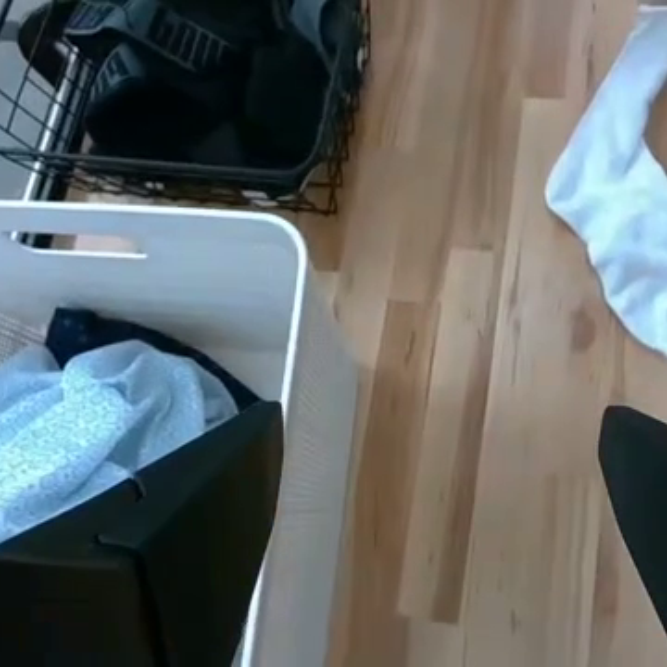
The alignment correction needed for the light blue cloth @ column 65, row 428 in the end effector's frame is 17.4 cm to the left and 9.1 cm down.
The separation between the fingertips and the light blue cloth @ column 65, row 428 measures 26.0 cm.
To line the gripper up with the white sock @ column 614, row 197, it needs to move 16.5 cm to the right.
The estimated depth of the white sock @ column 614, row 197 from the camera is 47.0 cm.
